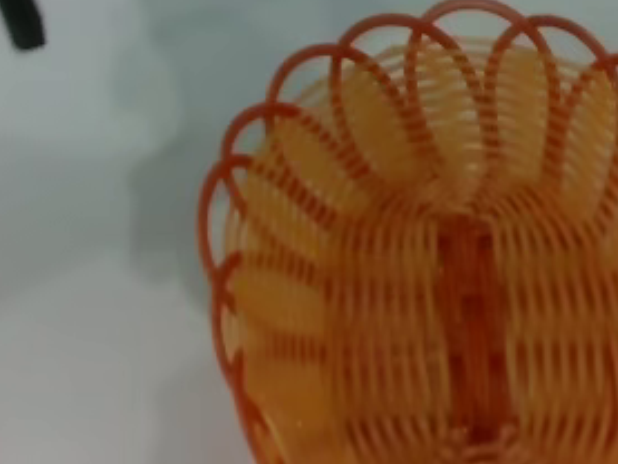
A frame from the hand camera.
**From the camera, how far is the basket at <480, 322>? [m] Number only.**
0.358

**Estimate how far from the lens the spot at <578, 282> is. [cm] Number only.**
36.4

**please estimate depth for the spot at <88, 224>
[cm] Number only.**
43.5

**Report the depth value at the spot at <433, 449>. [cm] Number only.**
33.2

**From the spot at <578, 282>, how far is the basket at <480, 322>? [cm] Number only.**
3.0

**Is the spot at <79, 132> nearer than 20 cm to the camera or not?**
No.

